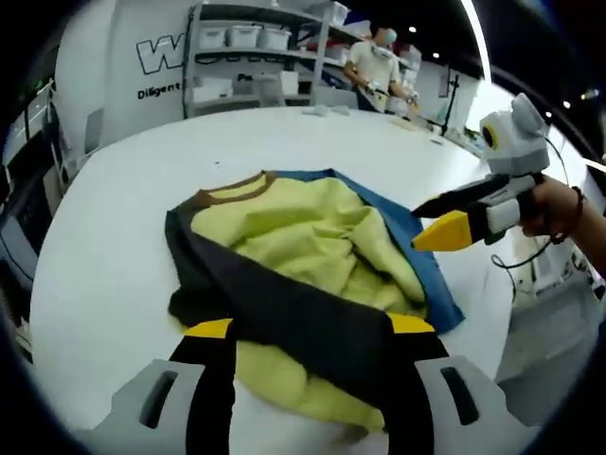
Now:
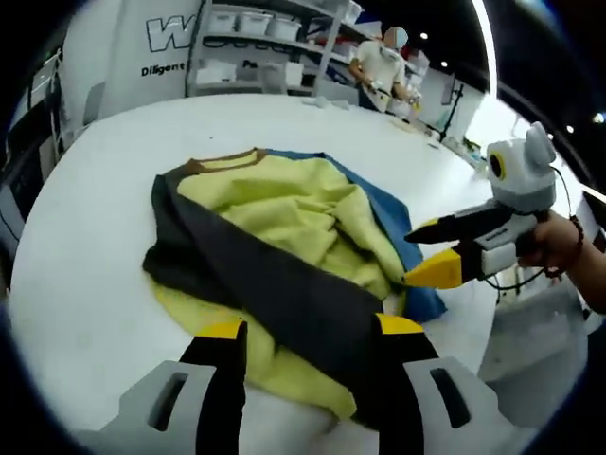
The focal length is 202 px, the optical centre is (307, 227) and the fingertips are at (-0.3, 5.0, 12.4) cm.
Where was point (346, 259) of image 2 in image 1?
[365, 282]
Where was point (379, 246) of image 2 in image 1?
[396, 267]
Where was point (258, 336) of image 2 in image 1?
[289, 366]
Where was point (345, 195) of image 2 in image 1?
[360, 218]
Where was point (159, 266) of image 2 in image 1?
[186, 310]
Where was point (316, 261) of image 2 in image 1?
[339, 290]
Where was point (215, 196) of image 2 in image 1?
[230, 231]
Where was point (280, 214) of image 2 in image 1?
[298, 244]
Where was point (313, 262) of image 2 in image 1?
[336, 291]
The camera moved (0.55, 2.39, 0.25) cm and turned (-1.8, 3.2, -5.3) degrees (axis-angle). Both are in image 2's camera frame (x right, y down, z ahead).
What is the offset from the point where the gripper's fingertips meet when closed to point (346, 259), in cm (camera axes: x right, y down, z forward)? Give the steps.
Same point in image 1: (365, 282)
Lens distortion: too large to triangulate
Estimated depth ≈ 20.2 cm
Right of the camera = (x - centre x) × depth / focal length = (346 - 307) × 20.2 / 202 = 3.9 cm
Down from the camera = (y - centre y) × depth / focal length = (259 - 227) × 20.2 / 202 = 3.2 cm
From the fingertips = (right, down, depth) - fingertips = (3.9, 3.2, 20.2) - (-0.3, 5.0, 12.4) = (4.2, -1.8, 7.8) cm
Between the fingers? no
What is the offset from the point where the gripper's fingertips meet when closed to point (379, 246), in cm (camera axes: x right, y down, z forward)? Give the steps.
Same point in image 1: (396, 267)
Lens distortion: too large to triangulate
Estimated depth ≈ 18.3 cm
Right of the camera ≈ 6.9 cm
Down from the camera ≈ 1.9 cm
From the fingertips = (right, down, depth) - fingertips = (6.9, 1.9, 18.3) - (-0.3, 5.0, 12.4) = (7.2, -3.1, 5.9) cm
Between the fingers? no
